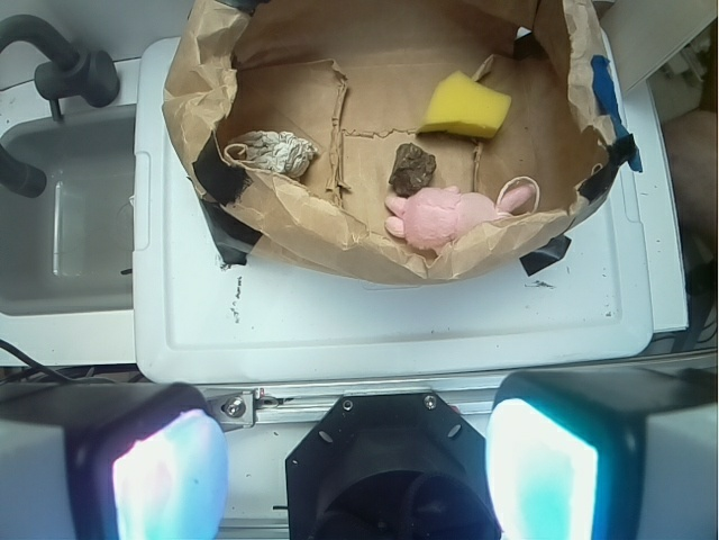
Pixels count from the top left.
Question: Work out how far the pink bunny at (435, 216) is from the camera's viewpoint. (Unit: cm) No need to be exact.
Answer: Its depth is about 25 cm.

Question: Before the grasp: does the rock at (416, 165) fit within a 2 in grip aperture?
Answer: yes

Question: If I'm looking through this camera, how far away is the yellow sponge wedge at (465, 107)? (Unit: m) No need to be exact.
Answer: About 0.26 m.

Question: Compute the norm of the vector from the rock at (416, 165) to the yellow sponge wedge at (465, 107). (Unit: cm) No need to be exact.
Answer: Best guess: 5 cm.

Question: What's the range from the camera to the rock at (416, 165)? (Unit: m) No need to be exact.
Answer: I'd estimate 0.26 m.

